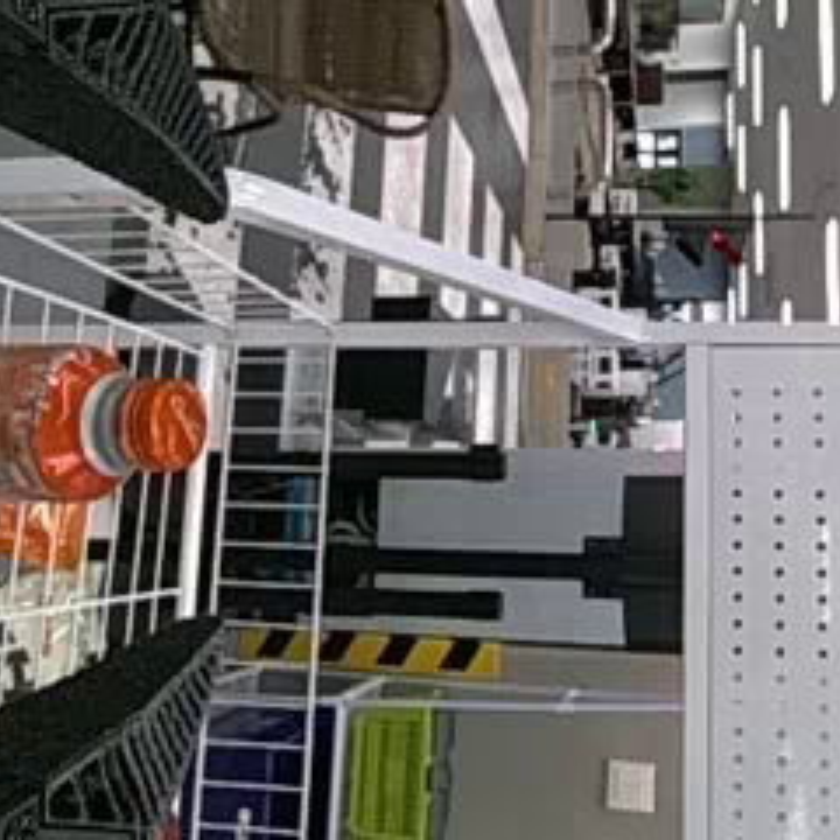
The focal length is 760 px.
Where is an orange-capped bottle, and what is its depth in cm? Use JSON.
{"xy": [29, 421], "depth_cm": 27.9}
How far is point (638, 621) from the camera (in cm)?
143.3
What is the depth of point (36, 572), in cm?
53.8
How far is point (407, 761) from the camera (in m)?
1.779
